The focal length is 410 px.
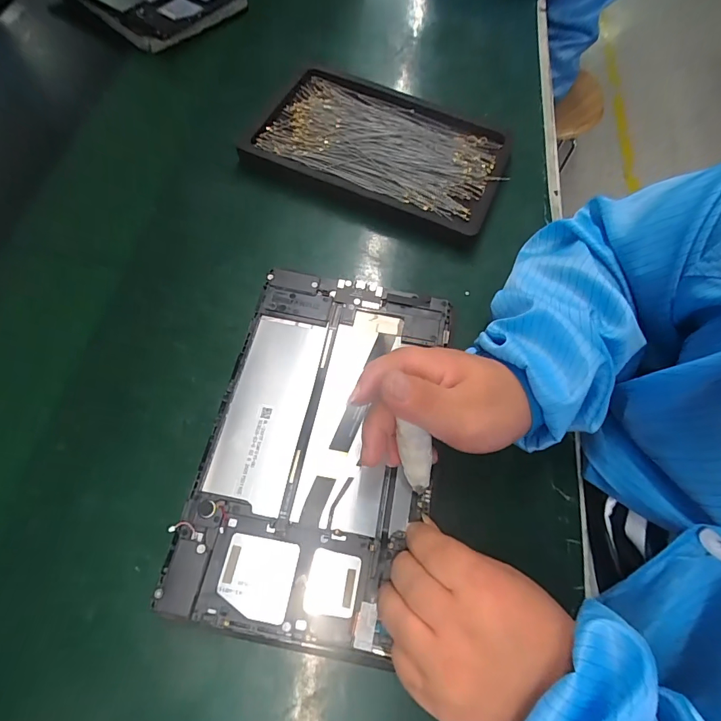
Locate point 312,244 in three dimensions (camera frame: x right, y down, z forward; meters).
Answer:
(-0.043, -0.107, 0.374)

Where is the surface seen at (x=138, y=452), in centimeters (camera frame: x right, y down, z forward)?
(-15.7, 6.5, 29.6)

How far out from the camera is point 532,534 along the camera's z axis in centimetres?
29.2

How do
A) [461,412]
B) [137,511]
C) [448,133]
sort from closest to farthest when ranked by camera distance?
[461,412], [137,511], [448,133]

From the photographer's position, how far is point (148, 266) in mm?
364

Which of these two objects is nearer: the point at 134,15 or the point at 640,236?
the point at 640,236

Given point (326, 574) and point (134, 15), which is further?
point (134, 15)

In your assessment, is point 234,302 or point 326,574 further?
point 234,302

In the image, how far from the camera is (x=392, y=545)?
25.4 centimetres

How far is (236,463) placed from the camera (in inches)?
10.67

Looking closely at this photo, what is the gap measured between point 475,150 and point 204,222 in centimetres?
28.2

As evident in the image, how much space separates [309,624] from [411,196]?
1.137 feet

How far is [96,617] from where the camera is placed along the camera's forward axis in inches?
10.12

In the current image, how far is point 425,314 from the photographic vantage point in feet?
1.05

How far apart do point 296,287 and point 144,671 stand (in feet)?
0.86

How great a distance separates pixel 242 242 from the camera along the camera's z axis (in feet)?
1.24

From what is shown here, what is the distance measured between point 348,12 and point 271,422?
2.238ft

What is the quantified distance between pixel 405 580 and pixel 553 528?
134 millimetres

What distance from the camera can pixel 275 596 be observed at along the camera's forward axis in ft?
0.80

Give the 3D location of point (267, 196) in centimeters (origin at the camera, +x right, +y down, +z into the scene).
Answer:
(-8.8, -15.8, 39.0)

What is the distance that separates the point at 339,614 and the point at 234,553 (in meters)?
0.07

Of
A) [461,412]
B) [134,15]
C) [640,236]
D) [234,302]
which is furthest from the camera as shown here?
[134,15]

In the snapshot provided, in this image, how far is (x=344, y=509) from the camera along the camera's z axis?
0.863 ft
